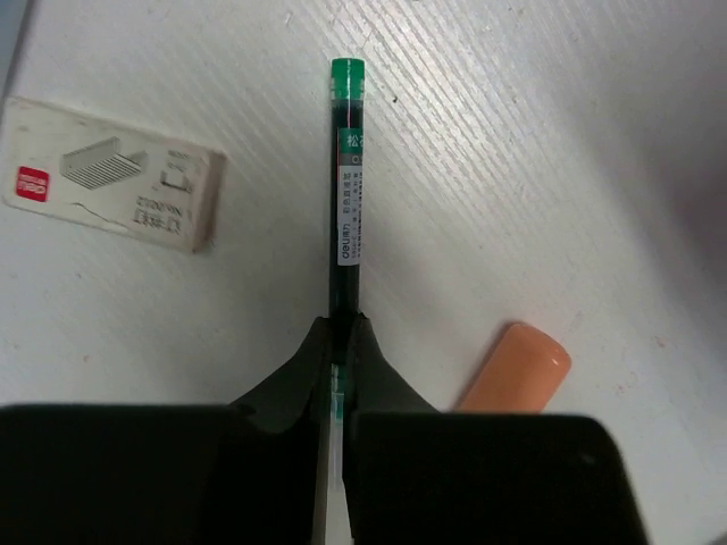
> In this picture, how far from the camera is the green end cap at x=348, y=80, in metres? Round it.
That's 0.13 metres.
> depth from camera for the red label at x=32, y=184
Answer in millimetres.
125 millimetres, roughly.
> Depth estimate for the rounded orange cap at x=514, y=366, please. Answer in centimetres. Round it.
The rounded orange cap at x=514, y=366 sits about 15 centimetres away.
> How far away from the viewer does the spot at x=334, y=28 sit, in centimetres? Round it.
It's roughly 13 centimetres from the lens.
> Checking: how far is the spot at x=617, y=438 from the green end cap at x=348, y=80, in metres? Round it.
About 0.17 metres.
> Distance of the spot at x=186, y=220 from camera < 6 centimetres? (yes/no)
no
